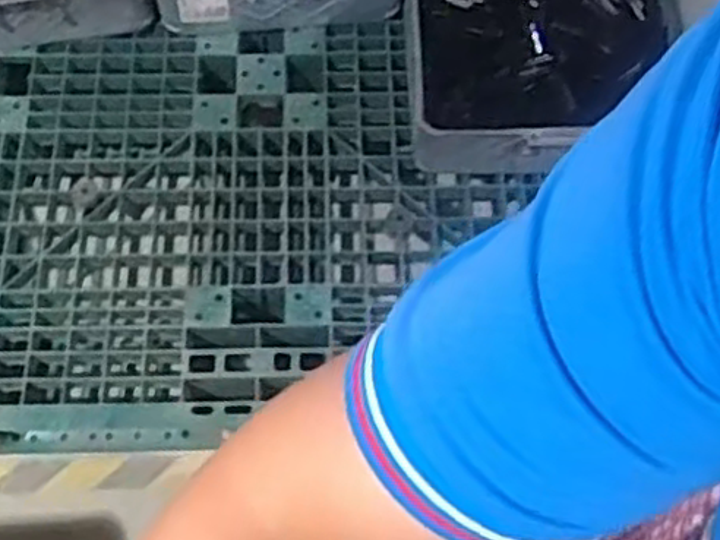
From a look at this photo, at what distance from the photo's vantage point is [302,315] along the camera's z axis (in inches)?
48.47

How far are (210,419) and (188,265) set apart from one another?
21.5cm

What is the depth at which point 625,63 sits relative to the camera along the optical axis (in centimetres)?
124.8

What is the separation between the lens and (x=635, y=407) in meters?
0.249

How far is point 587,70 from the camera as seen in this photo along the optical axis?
1251 mm

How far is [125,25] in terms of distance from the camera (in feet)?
4.387

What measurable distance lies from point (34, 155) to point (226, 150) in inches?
10.68

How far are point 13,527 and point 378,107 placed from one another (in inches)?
29.33

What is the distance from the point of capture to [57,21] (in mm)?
1302

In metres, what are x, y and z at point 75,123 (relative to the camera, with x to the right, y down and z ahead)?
(-0.405, -0.208, 1.329)

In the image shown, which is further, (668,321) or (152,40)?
(152,40)

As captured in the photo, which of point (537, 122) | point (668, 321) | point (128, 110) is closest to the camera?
point (668, 321)

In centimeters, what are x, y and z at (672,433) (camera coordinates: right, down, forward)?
(7.9, 4.1, 24.8)

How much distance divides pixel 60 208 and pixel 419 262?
0.516 metres

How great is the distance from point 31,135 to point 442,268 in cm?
112.9

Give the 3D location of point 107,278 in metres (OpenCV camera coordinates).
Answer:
(-0.355, 0.012, 1.329)

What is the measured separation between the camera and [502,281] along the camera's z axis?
0.269m

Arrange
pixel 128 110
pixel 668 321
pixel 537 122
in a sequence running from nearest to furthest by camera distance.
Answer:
pixel 668 321, pixel 537 122, pixel 128 110

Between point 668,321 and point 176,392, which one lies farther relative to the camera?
point 176,392

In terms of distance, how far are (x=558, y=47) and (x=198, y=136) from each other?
1.657ft

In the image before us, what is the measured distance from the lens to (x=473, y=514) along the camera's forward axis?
281 mm

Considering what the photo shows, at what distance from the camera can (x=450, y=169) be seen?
1.338 m
